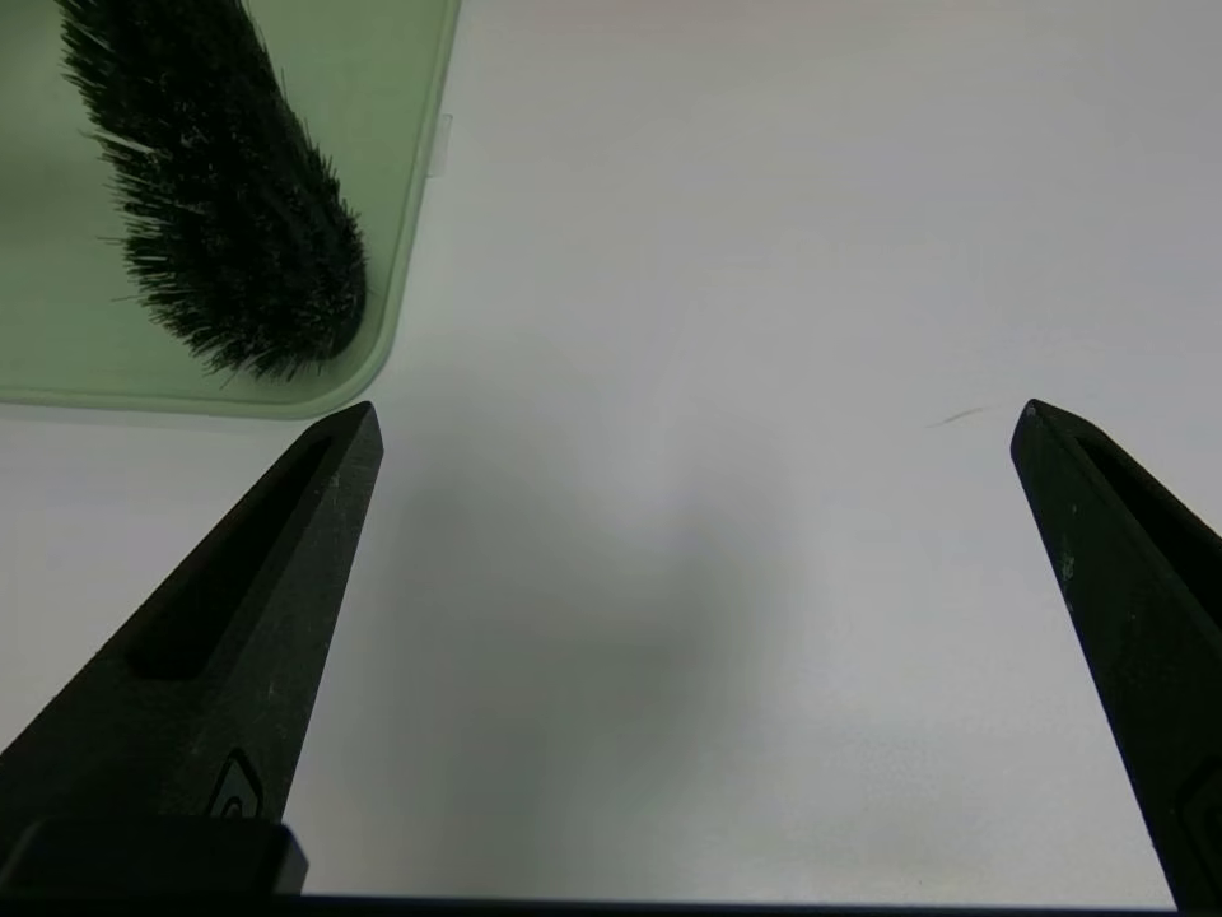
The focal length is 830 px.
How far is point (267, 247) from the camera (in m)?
0.239
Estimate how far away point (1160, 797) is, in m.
0.081
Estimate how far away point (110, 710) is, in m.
0.067
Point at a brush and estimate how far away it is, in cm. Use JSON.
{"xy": [245, 259], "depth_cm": 23.8}
